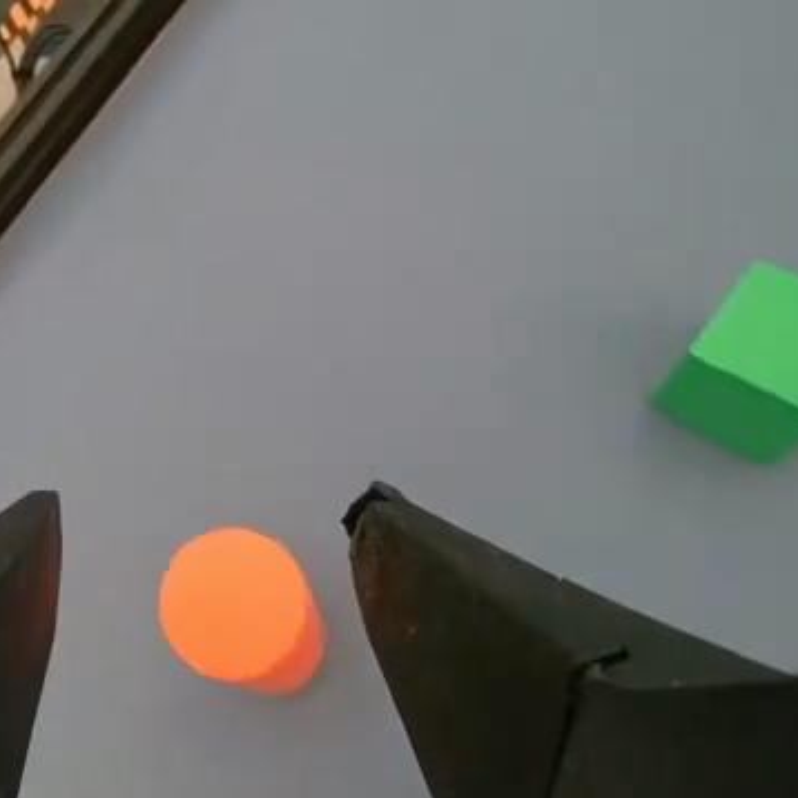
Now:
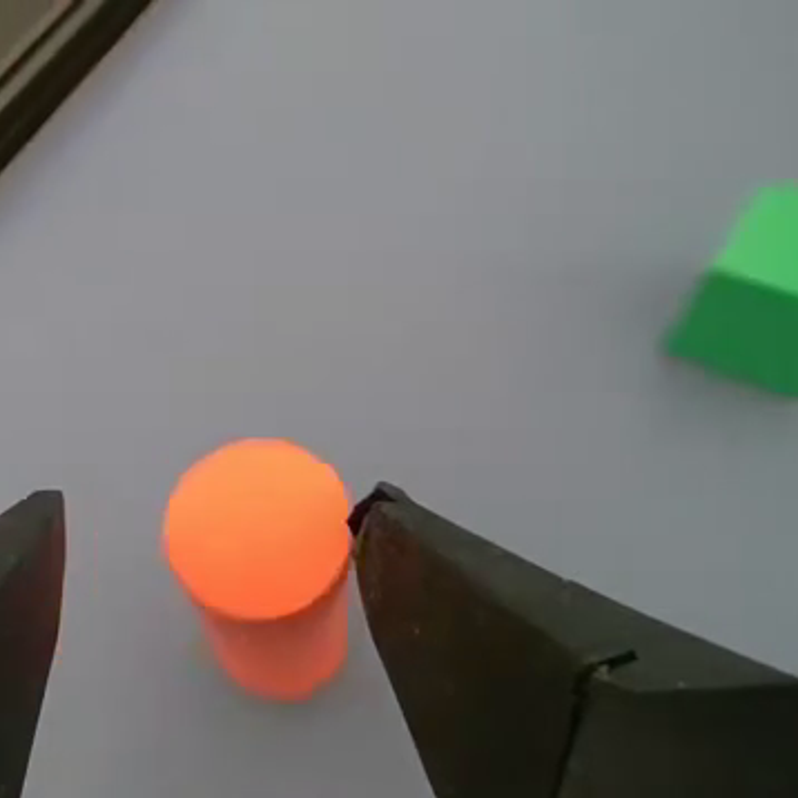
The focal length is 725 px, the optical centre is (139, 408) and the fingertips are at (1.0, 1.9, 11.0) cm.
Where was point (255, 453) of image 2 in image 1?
[231, 544]
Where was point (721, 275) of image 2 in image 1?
[695, 358]
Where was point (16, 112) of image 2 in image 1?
[86, 86]
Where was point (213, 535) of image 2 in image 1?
[196, 608]
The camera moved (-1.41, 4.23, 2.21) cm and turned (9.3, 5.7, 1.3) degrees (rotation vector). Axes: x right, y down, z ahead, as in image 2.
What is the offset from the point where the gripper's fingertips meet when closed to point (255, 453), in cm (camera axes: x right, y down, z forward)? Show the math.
In image 1: (231, 544)
Lens distortion: small
Without the rotation = (231, 544) rotated by (-9.3, -5.7, -1.3) degrees = (165, 668)
Parallax in y = 668 − 453 = 215 px
Pixels from centre = 668 − 408 = 260 px
Depth = (focal length × move down − pixels from centre × move ahead) ÷ parallax = (725 × 4.23 − 260 × 2.21) ÷ 215 = (3066.75 − 574.6) ÷ 215 = 2492.15 ÷ 215 = 11.6 cm
Right of the camera = (x − centre x) × depth ÷ focal length = (255 − 139) × 11.6 ÷ 725 = 1.9 cm
Down from the camera = (y − centre y) × depth ÷ focal length = (453 − 408) × 11.6 ÷ 725 = 0.7 cm
Offset = (right, down, depth) − fingertips = (1.9, 0.7, 11.6) − (1.0, 1.9, 11.0) = (0.9, -1.2, 0.6) cm
Would the fingertips close on that exact spot? maybe
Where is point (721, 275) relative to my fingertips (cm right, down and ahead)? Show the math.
In image 1: (695, 358)
Lens distortion: small
Without the rotation = (695, 358) rotated by (-9.3, -5.7, -1.3) degrees = (589, 464)
Parallax in y = 464 − 275 = 189 px
Pixels from centre = 464 − 408 = 56 px
Depth = (focal length × move down − pixels from centre × move ahead) ÷ parallax = (725 × 4.23 − 56 × 2.21) ÷ 189 = (3066.75 − 123.76) ÷ 189 = 2942.99 ÷ 189 = 15.6 cm
Right of the camera ≈ 12.7 cm
Down from the camera ≈ -2.9 cm
Offset = (right, down, depth) − fingertips = (12.7, -2.9, 15.6) − (1.0, 1.9, 11.0) = (11.7, -4.8, 4.6) cm
Would the fingertips close on that exact spot? no
